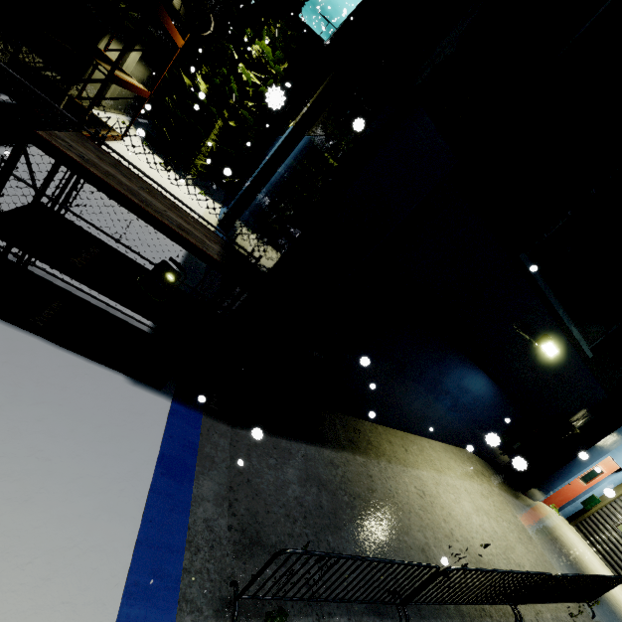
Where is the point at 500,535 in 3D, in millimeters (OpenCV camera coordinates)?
(3668, 4345, 6130)

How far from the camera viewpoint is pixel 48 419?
10.5 feet

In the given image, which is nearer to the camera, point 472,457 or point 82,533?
point 82,533

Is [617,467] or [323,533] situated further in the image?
[617,467]

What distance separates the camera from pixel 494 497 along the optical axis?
7.16 meters

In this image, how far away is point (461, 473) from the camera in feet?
24.0

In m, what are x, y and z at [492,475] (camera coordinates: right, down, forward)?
(4.71, 4.27, 8.22)

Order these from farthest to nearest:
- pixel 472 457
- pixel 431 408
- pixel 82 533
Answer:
pixel 472 457 > pixel 431 408 > pixel 82 533

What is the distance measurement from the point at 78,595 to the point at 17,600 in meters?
0.39

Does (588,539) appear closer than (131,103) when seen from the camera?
Yes

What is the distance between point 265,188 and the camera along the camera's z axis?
12448 millimetres

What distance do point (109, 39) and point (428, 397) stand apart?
632 inches

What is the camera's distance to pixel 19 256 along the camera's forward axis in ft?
14.5

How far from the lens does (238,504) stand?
13.1ft

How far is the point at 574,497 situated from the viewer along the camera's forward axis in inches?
421

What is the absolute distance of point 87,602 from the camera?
243cm

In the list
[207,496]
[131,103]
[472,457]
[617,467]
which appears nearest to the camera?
[207,496]

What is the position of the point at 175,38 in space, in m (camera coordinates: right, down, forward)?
(-4.67, -9.39, 11.02)

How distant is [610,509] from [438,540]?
10035 millimetres

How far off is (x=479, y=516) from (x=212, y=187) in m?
20.4

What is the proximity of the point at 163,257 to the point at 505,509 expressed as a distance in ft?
32.0

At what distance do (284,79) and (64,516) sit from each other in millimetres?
27739

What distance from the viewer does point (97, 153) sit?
3.70 meters
